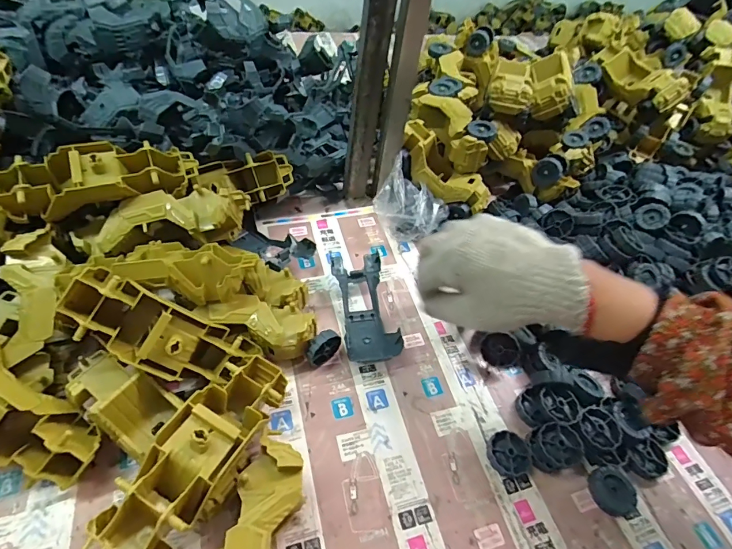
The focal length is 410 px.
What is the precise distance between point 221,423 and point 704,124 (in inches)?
32.21

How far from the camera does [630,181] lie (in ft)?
2.097

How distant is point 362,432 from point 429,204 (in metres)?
0.307

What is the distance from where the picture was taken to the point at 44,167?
0.382 meters

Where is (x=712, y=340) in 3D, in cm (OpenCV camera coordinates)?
(22.3, 4.2, 27.0)

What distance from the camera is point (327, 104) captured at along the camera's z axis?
598mm

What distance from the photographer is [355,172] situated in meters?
0.552

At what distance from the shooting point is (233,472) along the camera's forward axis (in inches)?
12.74

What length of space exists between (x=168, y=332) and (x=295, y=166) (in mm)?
266

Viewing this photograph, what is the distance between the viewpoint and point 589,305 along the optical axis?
29.9 cm

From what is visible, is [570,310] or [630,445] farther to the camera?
[630,445]

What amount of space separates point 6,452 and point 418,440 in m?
0.343

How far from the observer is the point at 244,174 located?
1.656 ft

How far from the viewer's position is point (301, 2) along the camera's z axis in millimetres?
1758

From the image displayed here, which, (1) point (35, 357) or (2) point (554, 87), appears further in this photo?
(2) point (554, 87)

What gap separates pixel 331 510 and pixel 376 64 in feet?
1.452

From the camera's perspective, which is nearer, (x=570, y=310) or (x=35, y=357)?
(x=570, y=310)

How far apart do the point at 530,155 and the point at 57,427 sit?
26.36 inches

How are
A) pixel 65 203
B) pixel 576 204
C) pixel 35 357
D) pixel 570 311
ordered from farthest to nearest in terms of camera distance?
pixel 576 204
pixel 65 203
pixel 35 357
pixel 570 311

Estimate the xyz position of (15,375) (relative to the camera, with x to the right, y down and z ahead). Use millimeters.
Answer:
(-287, 83, 326)

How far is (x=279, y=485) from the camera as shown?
0.310 meters

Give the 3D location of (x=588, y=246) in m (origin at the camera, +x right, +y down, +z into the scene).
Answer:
(0.270, -0.034, 0.503)

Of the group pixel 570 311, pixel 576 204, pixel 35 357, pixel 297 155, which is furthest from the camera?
pixel 576 204
